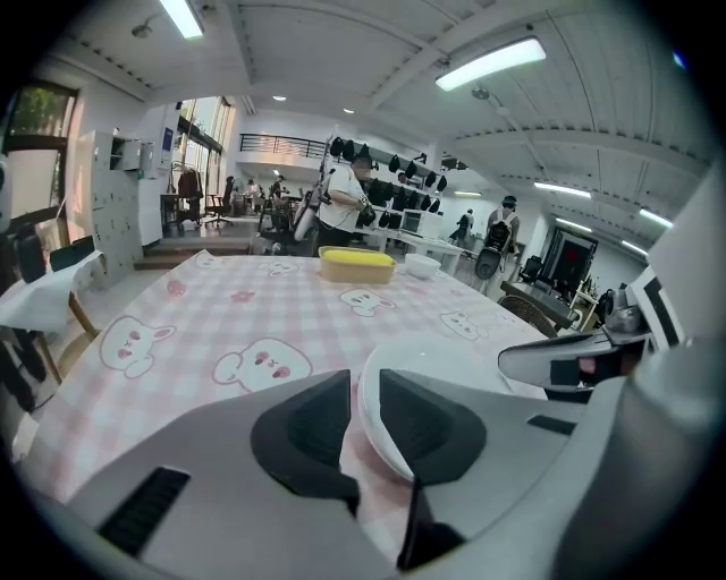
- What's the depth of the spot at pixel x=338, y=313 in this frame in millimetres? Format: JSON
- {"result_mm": 245}
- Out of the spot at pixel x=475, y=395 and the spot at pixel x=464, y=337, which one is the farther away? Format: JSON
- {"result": "spot at pixel x=464, y=337"}
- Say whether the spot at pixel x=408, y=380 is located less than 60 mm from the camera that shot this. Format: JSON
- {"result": false}
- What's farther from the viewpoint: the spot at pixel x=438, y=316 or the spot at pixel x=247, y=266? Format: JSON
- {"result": "spot at pixel x=247, y=266"}
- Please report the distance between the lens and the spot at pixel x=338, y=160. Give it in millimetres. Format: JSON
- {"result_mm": 1957}
